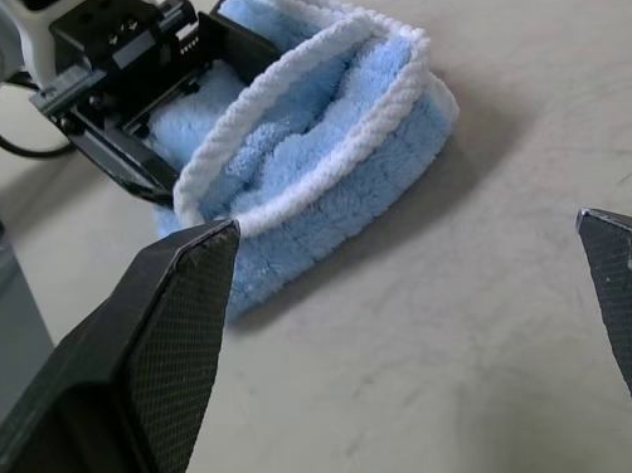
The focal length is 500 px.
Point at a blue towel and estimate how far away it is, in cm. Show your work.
Pixel: (304, 152)
Edges: (159, 226), (402, 25)
Apparent size = √((402 - 159)² + (226 - 25)²) = 315 px
Real size ≈ 11.9 cm
Distance = focal length × real size / apparent size = 500 × 11.9 / 315 = 18.9 cm
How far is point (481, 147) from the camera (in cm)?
17.3
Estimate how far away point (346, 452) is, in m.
0.125
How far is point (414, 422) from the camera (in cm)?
12.4
